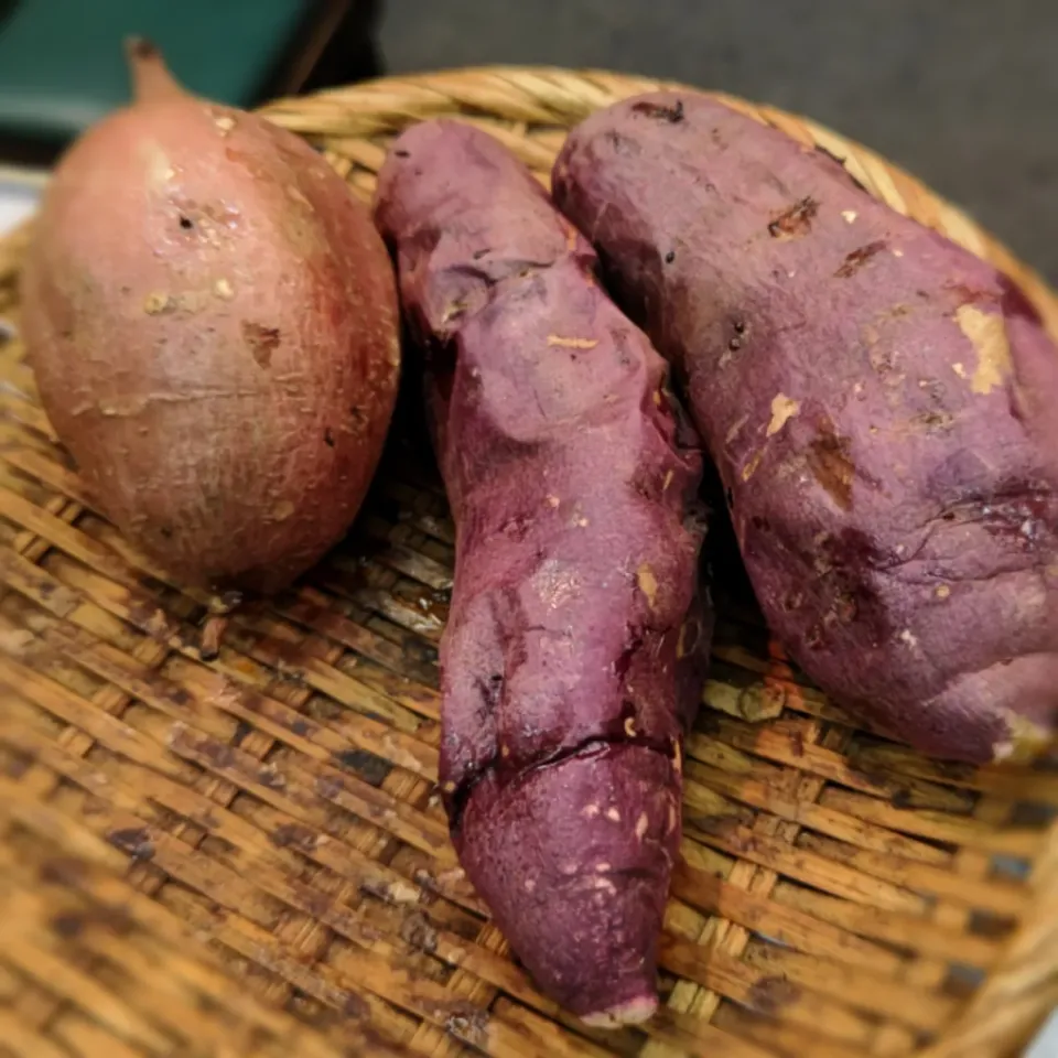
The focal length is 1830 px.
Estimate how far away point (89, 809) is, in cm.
33.7
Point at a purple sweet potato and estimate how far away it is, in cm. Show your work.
Pixel: (554, 571)
Edges: (495, 141), (614, 1021)
Apparent size = sqrt((614 - 495)**2 + (1021 - 141)**2) = 888 px
Real size ~ 15.0 cm
Depth = focal length * real size / apparent size = 1830 * 15.0 / 888 = 30.9 cm
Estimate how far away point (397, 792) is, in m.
0.341
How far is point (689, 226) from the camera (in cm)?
33.7
